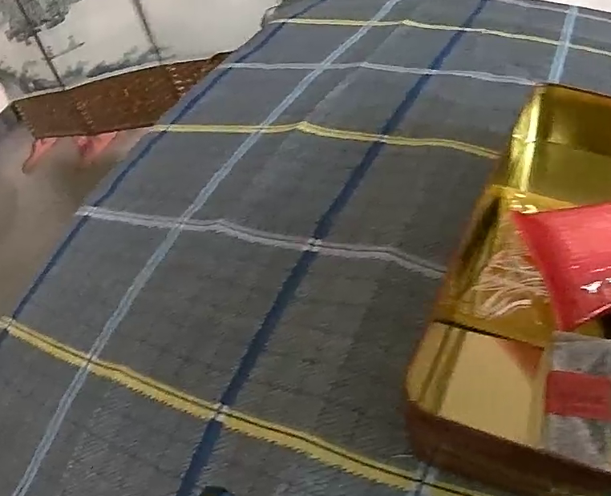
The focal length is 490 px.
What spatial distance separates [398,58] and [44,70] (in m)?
1.70

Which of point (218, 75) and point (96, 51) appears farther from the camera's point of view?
point (96, 51)

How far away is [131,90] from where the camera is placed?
62.19 inches

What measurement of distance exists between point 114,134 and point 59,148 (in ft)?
1.51

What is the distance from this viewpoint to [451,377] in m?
0.21

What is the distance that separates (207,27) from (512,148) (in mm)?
1249

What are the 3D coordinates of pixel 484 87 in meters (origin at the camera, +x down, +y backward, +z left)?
(-0.137, -0.372, -0.137)

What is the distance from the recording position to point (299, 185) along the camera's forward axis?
1.079 feet

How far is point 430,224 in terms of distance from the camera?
10.85 inches

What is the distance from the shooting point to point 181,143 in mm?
412

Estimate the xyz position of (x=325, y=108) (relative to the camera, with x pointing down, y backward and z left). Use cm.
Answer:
(-11.4, -39.2, -1.2)

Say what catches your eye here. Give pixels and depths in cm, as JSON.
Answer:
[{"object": "gold rectangular tin", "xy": [608, 132], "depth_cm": 27.2}, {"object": "red foil packet", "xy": [599, 258], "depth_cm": 19.4}]

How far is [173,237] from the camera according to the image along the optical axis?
12.87 inches

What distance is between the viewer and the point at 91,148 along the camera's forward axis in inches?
73.63

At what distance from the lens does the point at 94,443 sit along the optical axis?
0.770 feet

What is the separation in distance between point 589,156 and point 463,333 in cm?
16.7

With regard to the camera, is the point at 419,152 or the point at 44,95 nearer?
the point at 419,152

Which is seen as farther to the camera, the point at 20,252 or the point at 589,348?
the point at 20,252
